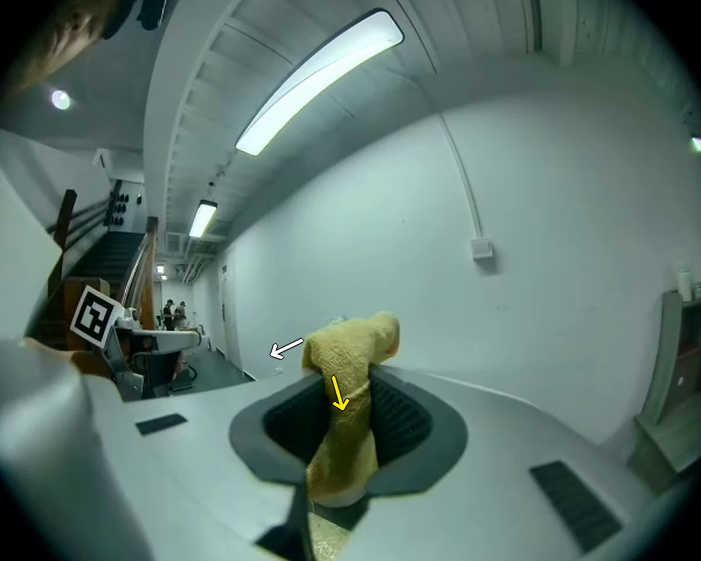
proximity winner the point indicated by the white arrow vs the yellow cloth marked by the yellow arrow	the yellow cloth marked by the yellow arrow
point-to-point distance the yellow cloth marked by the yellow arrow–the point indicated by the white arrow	1987 mm
